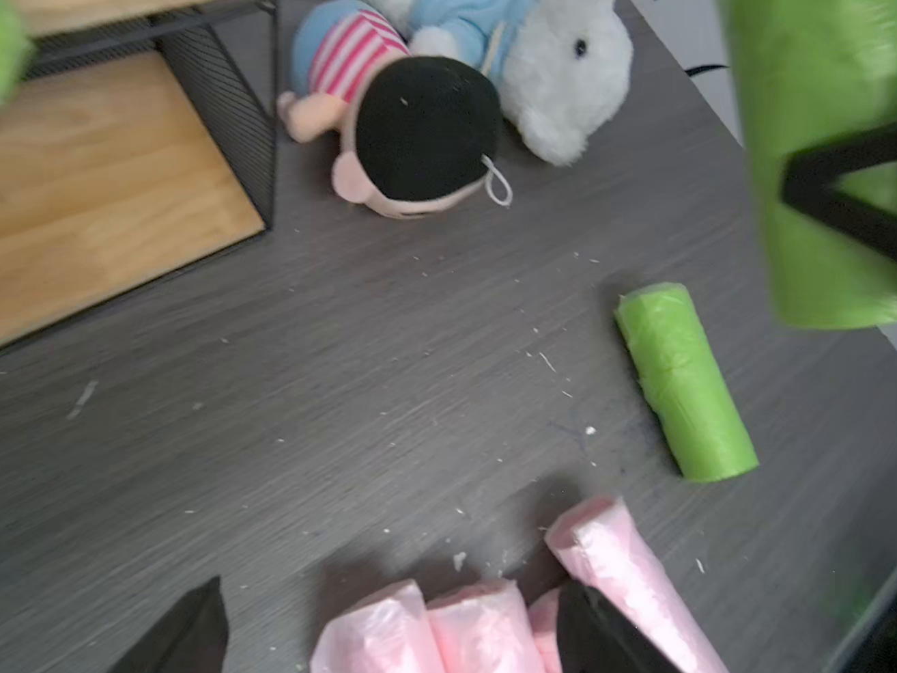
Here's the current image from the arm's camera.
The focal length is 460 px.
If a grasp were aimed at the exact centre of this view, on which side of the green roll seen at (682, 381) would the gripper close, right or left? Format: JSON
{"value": "left"}
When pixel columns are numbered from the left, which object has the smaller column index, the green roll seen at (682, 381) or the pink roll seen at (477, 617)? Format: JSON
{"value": "the pink roll"}
